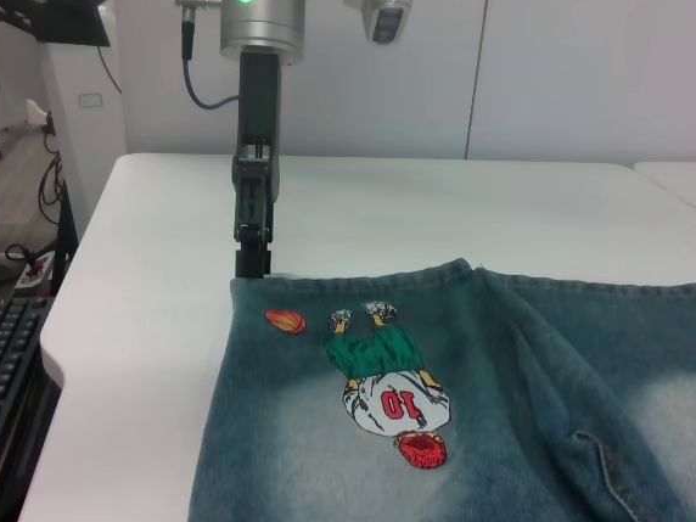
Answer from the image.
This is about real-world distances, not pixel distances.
[request] Distance from the point at (628, 475) to the point at (209, 428)?
[reply] 8.4 inches.
[request] How much distance separates the camera from the point at (214, 282)?
[reply] 22.0 inches.
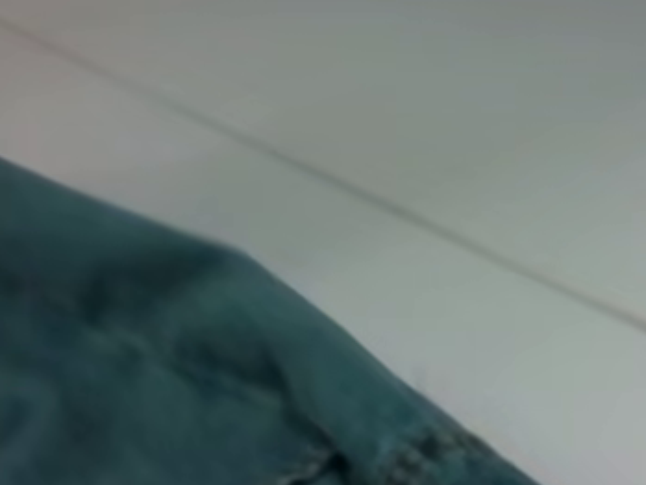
[request] Distance from the point at (230, 428) to the point at (37, 308)?
[reply] 3.8 inches.
[request] How much distance separates the camera from the point at (595, 335)?
[reply] 16.6 inches.
